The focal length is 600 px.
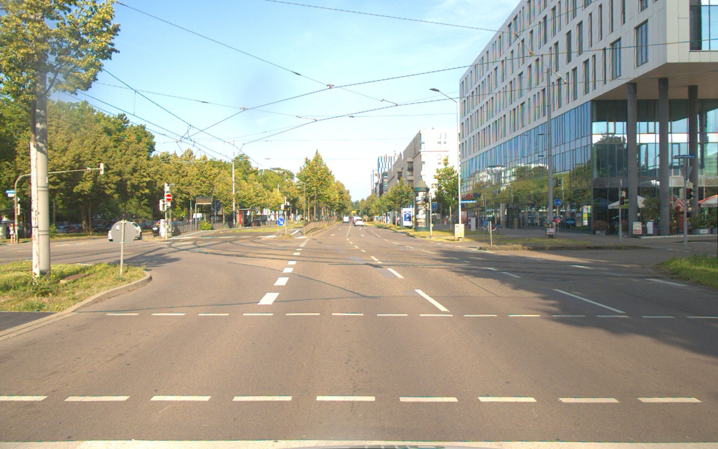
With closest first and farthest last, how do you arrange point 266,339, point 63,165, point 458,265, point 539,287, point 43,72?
point 266,339 → point 43,72 → point 539,287 → point 458,265 → point 63,165

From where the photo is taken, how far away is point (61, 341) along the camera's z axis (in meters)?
7.36

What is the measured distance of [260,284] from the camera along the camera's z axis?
535 inches

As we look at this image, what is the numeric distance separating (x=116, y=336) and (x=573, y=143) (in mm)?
52124

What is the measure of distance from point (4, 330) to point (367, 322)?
4843 mm

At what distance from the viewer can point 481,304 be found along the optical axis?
34.9 feet

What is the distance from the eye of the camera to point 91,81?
35.2ft

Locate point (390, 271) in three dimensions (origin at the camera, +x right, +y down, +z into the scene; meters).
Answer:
(0.69, 1.31, 16.44)

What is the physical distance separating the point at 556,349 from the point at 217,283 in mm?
8800

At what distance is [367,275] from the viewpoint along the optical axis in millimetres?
15339

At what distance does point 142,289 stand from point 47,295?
203cm

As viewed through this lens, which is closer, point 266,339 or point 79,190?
point 266,339

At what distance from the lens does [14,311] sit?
9.60 metres

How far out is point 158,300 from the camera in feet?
36.1

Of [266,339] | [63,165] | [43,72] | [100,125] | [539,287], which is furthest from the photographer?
[100,125]

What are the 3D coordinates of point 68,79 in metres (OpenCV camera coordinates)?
(-5.22, -2.36, 10.62)

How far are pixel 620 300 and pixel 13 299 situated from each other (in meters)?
10.9

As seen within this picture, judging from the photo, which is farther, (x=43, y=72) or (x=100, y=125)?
(x=100, y=125)

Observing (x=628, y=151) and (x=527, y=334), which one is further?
(x=628, y=151)

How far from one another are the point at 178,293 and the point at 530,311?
6.70m

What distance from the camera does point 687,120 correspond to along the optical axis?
1781 inches

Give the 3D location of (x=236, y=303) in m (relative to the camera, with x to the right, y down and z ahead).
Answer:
(-2.28, 1.40, 10.70)

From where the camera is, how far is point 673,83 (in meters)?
44.3
